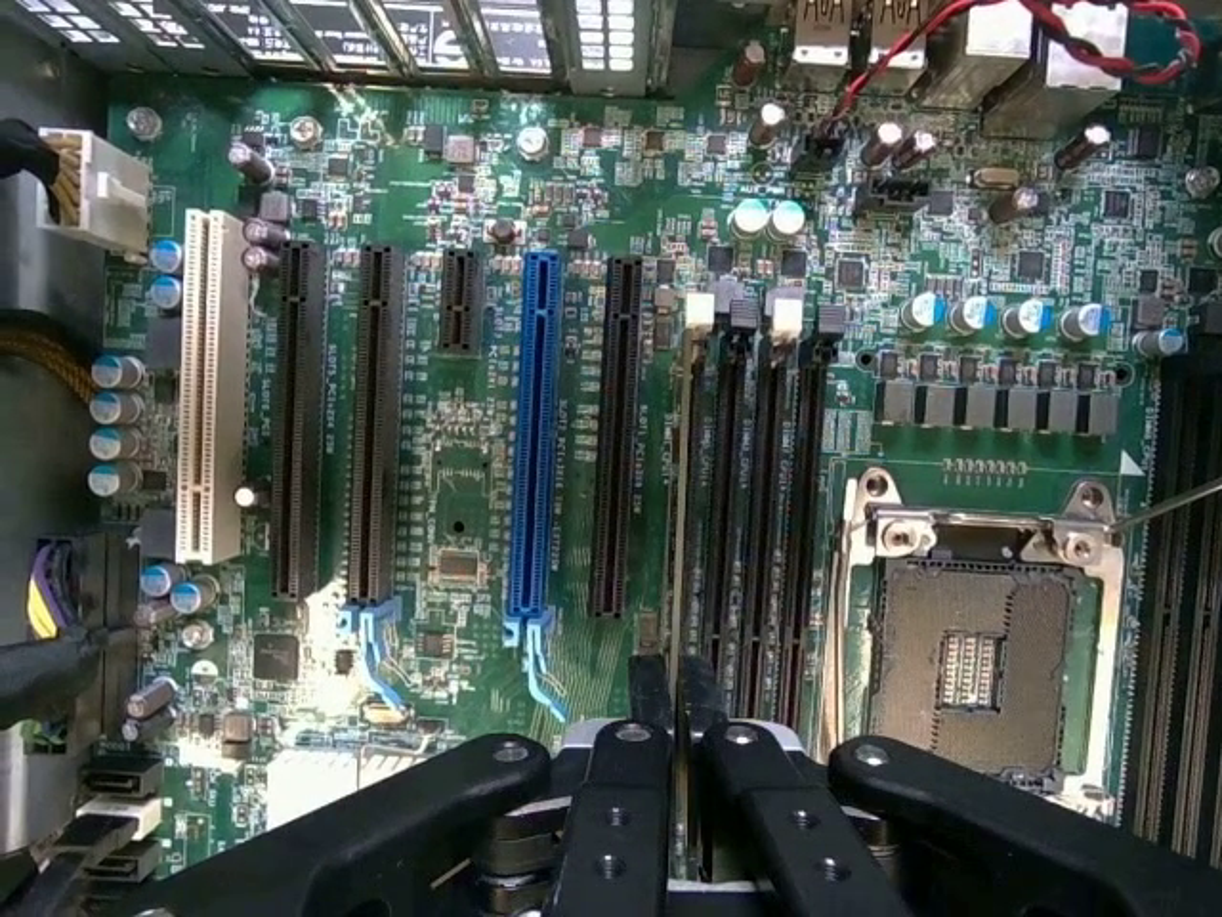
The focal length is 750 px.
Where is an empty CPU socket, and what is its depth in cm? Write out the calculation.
Location: (976, 660)
Endpoints: (876, 656), (1063, 674)
Apparent size = √((1063 − 876)² + (674 − 656)²) = 188 px
Physical size ≈ 4.9 cm
Distance from the camera = focal length × physical size / apparent size = 750 × 4.9 / 188 = 19.5 cm
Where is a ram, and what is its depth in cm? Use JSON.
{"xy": [678, 495], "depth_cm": 18.7}
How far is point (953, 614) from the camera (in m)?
0.193
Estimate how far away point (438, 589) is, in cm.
19.5
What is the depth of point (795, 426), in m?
0.191
